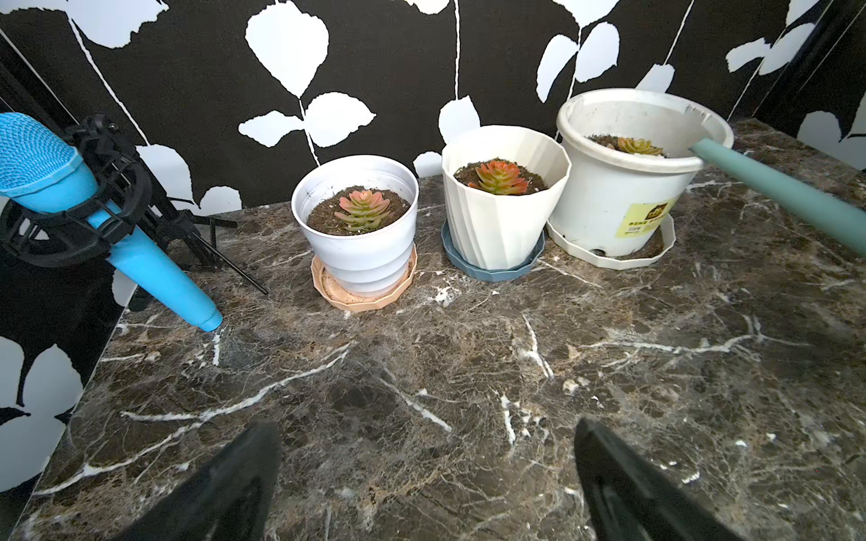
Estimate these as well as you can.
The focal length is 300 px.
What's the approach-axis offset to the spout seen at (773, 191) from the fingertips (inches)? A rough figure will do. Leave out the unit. 7
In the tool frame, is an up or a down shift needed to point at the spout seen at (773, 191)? up
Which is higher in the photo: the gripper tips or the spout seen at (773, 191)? The spout seen at (773, 191)
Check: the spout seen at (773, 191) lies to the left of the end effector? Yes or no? No
